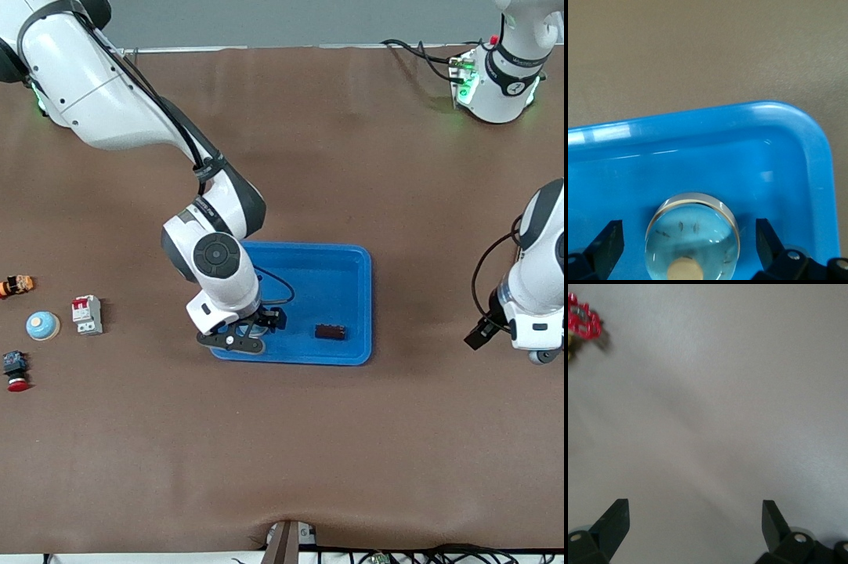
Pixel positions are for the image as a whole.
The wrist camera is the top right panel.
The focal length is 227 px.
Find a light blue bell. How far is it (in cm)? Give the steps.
Position in the image: (691, 233)
Opposite edges: (645, 236), (739, 236)
Apparent span = 739 - 645 = 94 px
True span: about 5.8 cm
Distance = focal length * true span / apparent span = 227 * 5.8 / 94 = 14.0 cm
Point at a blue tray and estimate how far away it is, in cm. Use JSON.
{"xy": [691, 119], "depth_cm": 12.5}
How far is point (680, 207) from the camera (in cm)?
14.2
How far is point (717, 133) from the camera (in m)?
0.131
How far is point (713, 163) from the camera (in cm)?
15.7
